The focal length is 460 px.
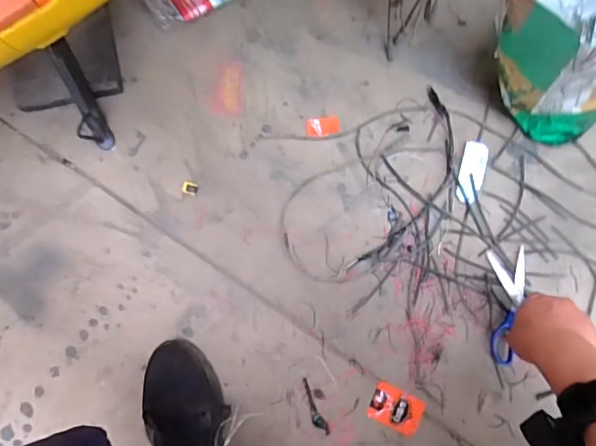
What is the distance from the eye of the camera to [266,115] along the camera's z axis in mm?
708

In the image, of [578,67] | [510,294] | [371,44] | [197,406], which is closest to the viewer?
[578,67]

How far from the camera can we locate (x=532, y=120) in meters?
0.672

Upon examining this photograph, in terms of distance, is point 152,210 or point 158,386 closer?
point 158,386

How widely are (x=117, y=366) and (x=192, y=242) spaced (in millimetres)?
201

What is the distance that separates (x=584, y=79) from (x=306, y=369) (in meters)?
0.500

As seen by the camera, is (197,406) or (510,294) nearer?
(197,406)

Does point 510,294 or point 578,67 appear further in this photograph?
point 510,294

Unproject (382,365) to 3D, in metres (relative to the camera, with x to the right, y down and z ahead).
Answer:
(0.120, 0.202, 0.650)

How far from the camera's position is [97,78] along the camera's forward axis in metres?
0.685

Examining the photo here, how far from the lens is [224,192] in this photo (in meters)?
0.690

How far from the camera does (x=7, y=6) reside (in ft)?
1.569

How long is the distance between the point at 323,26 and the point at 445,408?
1.959ft

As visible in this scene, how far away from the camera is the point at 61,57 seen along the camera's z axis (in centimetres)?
61.8

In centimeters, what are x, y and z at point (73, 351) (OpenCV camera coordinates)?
(-32.0, 18.3, 65.4)

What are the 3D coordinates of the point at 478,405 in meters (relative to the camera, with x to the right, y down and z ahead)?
(0.249, 0.252, 0.633)

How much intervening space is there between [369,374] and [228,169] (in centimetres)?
36.4

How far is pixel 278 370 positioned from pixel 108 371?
238 mm

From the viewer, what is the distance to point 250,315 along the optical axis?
0.658 metres

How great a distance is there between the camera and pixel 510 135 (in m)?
0.693

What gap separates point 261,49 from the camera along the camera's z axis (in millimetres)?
724

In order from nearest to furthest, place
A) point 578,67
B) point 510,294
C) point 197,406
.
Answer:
point 578,67, point 197,406, point 510,294

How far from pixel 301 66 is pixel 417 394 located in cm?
51.6
